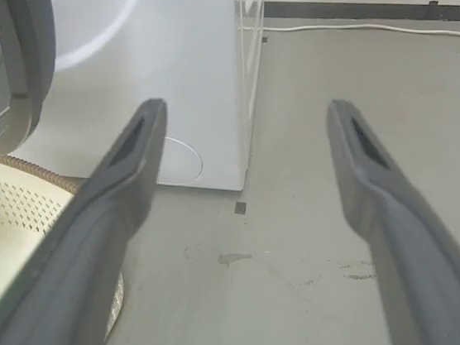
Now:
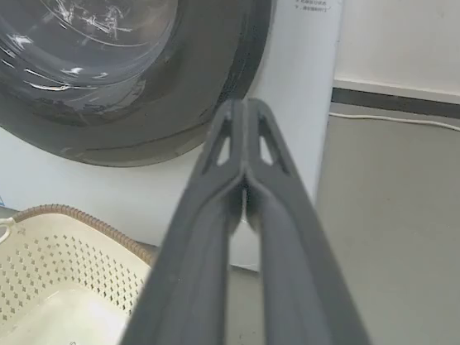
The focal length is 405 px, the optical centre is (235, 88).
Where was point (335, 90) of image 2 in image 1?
[273, 4]
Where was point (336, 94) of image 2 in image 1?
[275, 9]
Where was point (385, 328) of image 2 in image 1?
[325, 223]
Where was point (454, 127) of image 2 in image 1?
[391, 28]
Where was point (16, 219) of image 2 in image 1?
out of view
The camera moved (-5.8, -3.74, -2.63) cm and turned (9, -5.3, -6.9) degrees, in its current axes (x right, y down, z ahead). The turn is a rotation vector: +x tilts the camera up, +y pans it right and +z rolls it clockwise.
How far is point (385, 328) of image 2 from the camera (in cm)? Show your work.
Same point in image 1: (325, 223)
Lens distortion: too large to triangulate
Estimated depth ~ 56.6 cm
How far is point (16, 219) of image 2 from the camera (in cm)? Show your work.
Same point in image 1: out of view, so can't triangulate
Estimated depth ~ 54.1 cm
